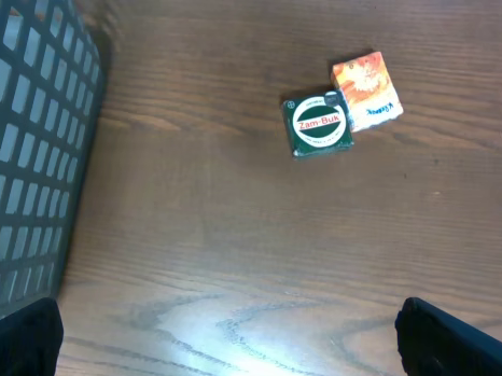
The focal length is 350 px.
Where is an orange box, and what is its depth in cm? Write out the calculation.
Position in the image: (360, 77)
Endpoints: (353, 60), (378, 123)
Size in pixels = sqrt((378 - 353)^2 + (123 - 60)^2) = 68 px
Real size ≈ 7.4 cm
Distance = focal length * real size / size in pixels = 350 * 7.4 / 68 = 38.1 cm
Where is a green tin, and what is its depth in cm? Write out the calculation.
Position in the image: (317, 119)
Endpoints: (287, 130), (348, 118)
Size in pixels = sqrt((348 - 287)^2 + (130 - 118)^2) = 62 px
Real size ≈ 6.6 cm
Distance = focal length * real size / size in pixels = 350 * 6.6 / 62 = 37.3 cm
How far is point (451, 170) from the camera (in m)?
0.382
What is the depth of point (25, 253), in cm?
29.6
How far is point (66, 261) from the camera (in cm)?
40.1
